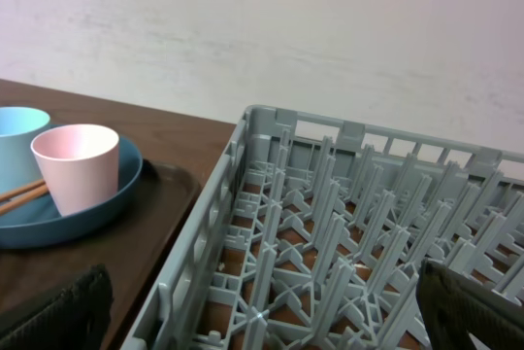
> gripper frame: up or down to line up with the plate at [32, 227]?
down
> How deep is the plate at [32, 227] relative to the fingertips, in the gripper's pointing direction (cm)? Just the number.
14.2
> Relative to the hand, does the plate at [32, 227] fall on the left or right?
left
